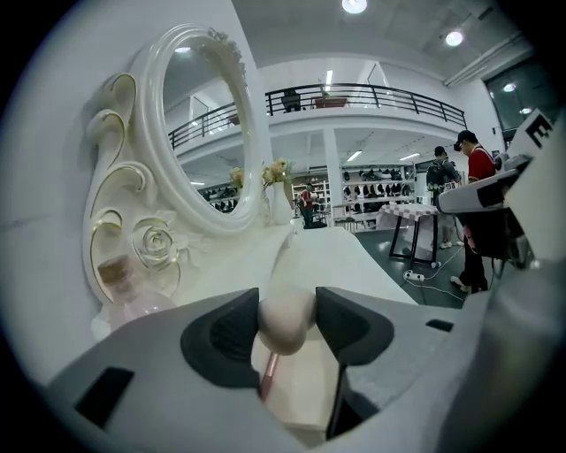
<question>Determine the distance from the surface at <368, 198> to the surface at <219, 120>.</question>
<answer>4.53 metres</answer>
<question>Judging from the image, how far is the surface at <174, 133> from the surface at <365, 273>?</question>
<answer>5.47 metres</answer>
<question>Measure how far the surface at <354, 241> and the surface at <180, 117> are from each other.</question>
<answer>5.16 metres</answer>
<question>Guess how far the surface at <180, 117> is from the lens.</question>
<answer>2.72 metres</answer>
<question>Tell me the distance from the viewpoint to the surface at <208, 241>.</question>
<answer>0.25 metres</answer>
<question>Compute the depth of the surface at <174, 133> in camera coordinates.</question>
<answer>3.02 metres</answer>
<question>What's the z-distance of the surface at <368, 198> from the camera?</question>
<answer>2.98 metres</answer>
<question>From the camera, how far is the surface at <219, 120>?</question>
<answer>2.99 metres</answer>
